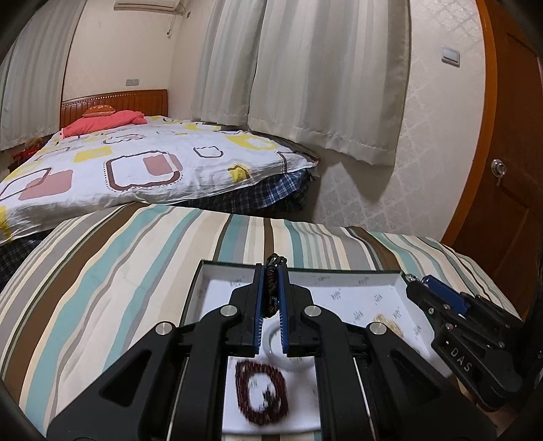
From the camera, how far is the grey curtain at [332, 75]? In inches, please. 29.7in
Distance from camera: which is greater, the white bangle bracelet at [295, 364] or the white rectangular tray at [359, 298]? The white rectangular tray
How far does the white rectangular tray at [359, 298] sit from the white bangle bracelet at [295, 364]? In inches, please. 6.0in
